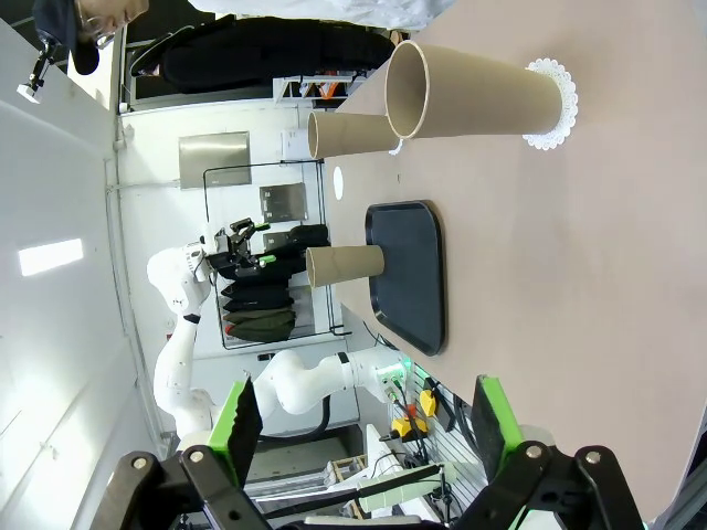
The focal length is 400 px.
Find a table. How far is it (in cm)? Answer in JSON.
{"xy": [597, 275], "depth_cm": 32.7}
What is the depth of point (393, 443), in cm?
124.2
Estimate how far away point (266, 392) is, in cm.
113.7
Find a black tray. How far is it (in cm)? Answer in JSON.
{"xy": [408, 275], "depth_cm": 74.4}
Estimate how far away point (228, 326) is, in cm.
419.4
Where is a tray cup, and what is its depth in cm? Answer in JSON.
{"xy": [345, 266], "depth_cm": 82.2}
